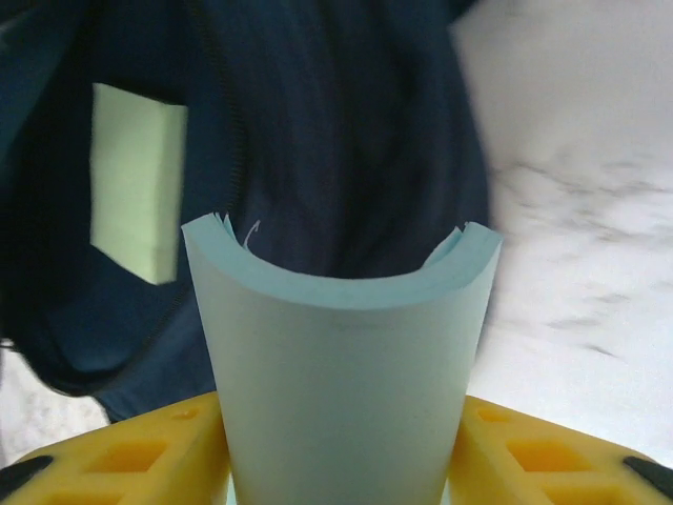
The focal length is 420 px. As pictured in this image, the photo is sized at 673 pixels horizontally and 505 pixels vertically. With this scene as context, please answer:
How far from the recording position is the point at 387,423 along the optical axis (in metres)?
0.067

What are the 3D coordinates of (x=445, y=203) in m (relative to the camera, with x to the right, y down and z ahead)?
(0.045, -0.022, 0.171)

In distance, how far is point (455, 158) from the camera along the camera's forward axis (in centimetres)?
16.9

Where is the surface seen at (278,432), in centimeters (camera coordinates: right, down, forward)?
(-1.0, 2.9, 6.9)

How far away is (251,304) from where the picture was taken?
2.39 inches

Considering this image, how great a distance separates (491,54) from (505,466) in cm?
16.5

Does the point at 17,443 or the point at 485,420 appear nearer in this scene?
the point at 485,420

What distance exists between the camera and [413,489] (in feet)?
0.250

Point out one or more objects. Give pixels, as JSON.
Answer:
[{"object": "backpack", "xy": [317, 138]}]

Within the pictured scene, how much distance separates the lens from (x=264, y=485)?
0.075 m

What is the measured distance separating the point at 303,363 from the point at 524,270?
0.463ft

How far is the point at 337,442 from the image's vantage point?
2.65 inches

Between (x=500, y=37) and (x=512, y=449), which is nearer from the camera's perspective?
(x=512, y=449)

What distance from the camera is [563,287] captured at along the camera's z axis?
0.549 ft

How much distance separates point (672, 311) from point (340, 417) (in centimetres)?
14.7

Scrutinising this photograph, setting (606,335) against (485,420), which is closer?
(485,420)

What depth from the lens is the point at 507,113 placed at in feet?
0.562

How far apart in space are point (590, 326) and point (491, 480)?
12.6 cm
